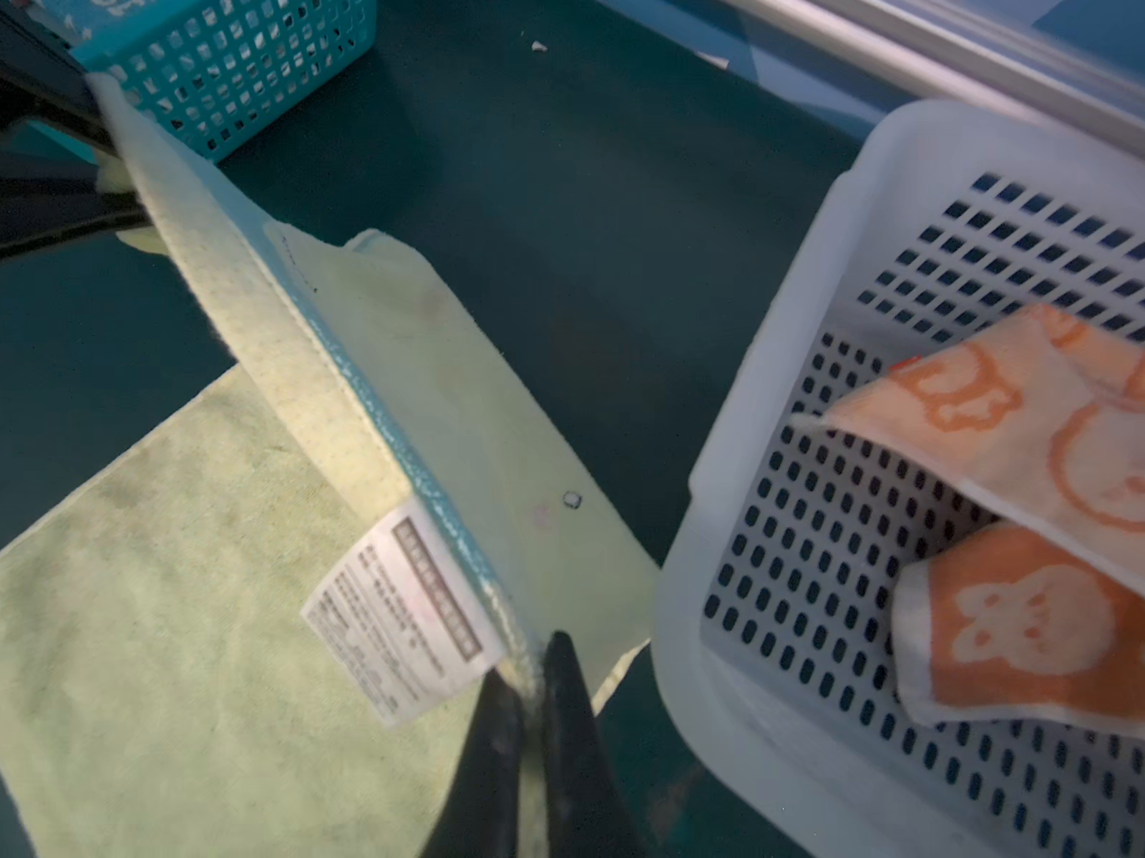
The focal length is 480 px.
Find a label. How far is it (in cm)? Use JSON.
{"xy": [397, 615], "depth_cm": 8.8}
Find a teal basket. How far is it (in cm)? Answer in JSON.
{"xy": [220, 63], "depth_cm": 26.1}
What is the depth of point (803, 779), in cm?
12.8
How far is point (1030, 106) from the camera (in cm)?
24.7
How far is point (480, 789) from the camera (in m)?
0.062
